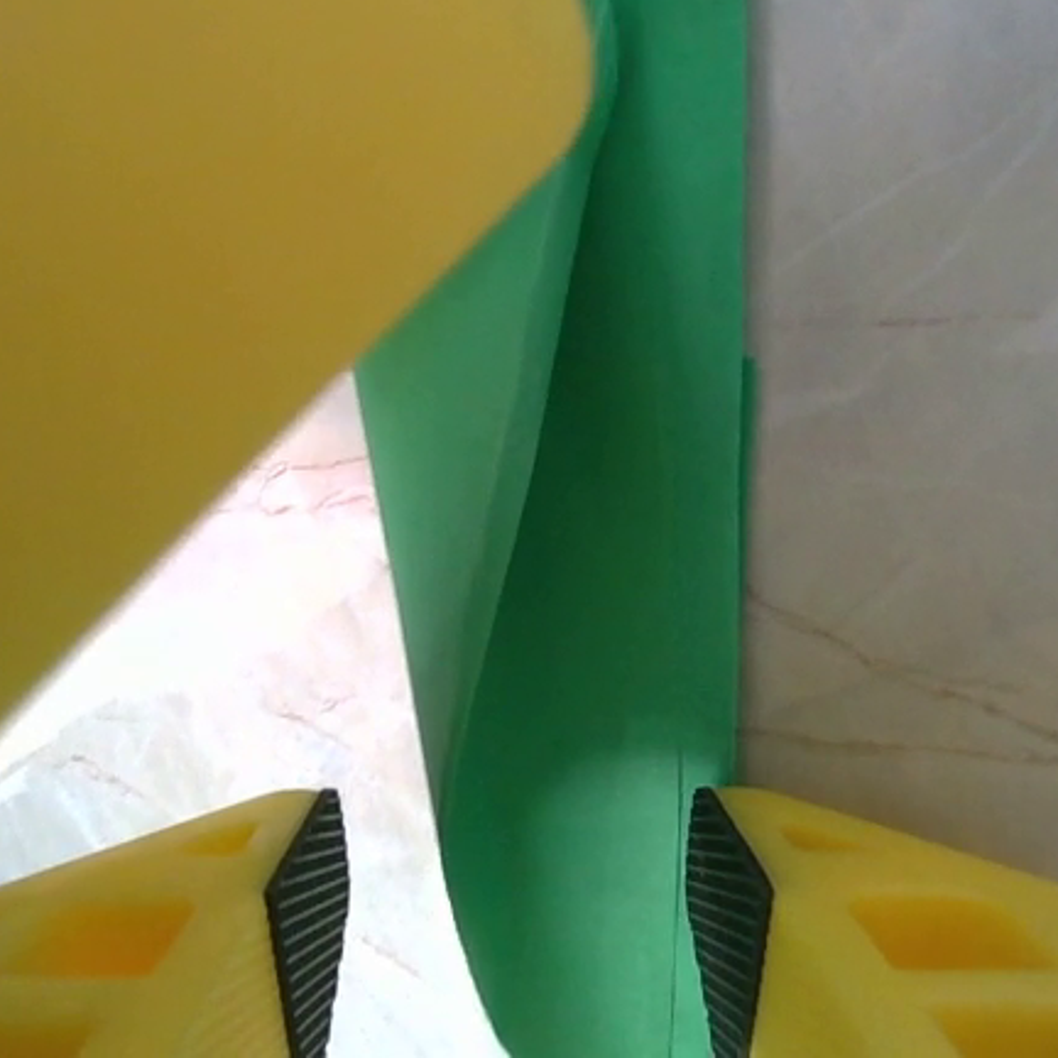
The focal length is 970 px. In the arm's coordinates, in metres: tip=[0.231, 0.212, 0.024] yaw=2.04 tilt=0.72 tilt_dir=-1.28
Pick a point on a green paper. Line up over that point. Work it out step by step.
Green paper: at (611, 495)
Where the gripper would land: (604, 764)
Gap right in the image ≈ 0.000 m
Gap up in the image ≈ 0.031 m
Image right, in the arm's axes = (cos(yaw), sin(yaw)) = (cos(2.04), sin(2.04)) = (-0.452, 0.892)
Image up, in the arm's axes = (-sin(yaw), cos(yaw)) = (-0.892, -0.452)
Move = gap right × image right + gap up × image up = 0.000 × (-0.452, 0.892) + 0.031 × (-0.892, -0.452) = (-0.028, -0.014) m
Target = tip + move = (0.231, 0.212) + (-0.028, -0.014) = (0.203, 0.198) m
Distance to move = √((-0.028)² + (-0.014)²) = 0.031 m
Lined up already (within 0.02 m)? 0.031 ≥ 0.02, so no
